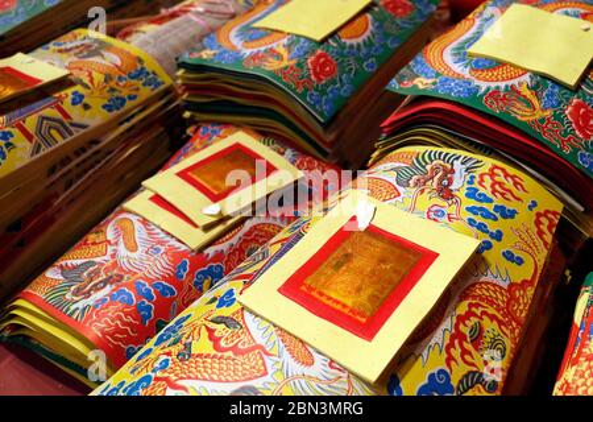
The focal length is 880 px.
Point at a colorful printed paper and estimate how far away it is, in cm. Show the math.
Pixel: (443, 336)
Edge pixels: (95, 392), (554, 230)
Size in the image = sqrt((554 - 95)^2 + (392 - 230)^2) = 487 px
True size ≈ 29.6 cm
Distance from the camera = focal length * true size / size in the image = 880 * 29.6 / 487 = 53.5 cm
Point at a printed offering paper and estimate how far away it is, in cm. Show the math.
Pixel: (361, 284)
Edge pixels: (266, 318), (475, 239)
Size in the image = sqrt((475 - 266)^2 + (318 - 239)^2) = 223 px
True size ≈ 13.7 cm
Distance from the camera = focal length * true size / size in the image = 880 * 13.7 / 223 = 54.1 cm
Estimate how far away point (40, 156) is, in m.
0.687
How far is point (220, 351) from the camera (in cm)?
52.5
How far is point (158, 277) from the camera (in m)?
0.632
